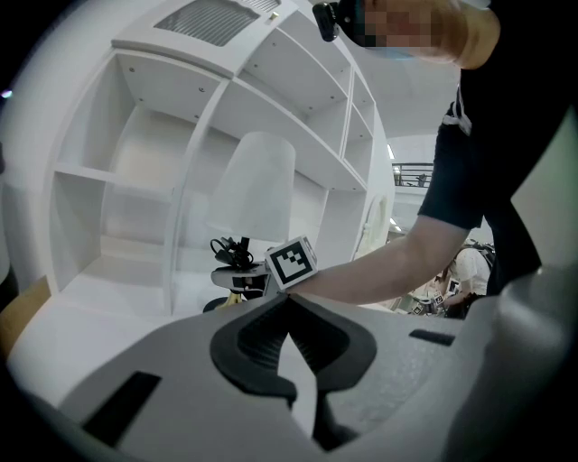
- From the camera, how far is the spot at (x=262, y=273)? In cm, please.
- Around 21.9 cm.
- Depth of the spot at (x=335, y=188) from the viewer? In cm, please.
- Roughly 72.0 cm from the viewpoint.
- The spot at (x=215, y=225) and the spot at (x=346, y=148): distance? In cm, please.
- My estimate is 84.3 cm.
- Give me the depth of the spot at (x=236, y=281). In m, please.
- It's about 0.221 m away.
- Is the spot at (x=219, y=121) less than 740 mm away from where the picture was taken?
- Yep
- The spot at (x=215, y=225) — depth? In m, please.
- 0.184 m.
